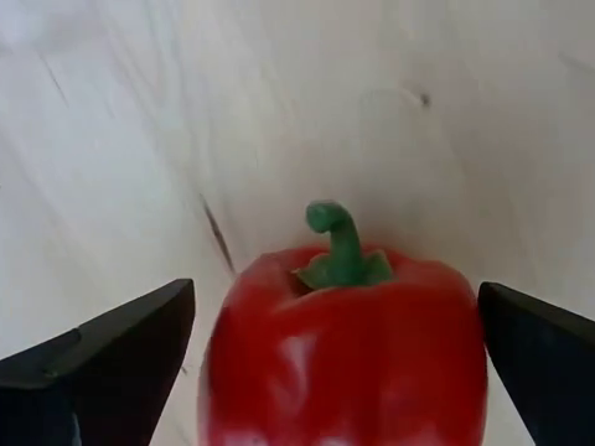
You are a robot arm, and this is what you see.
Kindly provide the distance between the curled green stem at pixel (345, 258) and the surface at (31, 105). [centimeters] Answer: 12.4 cm
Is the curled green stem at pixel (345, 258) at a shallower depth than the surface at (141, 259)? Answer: Yes
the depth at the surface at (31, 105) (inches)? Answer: 5.6 in
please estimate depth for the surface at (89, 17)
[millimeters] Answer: 139 mm
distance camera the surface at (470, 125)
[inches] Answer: 5.7 in
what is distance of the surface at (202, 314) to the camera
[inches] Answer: 6.0 in
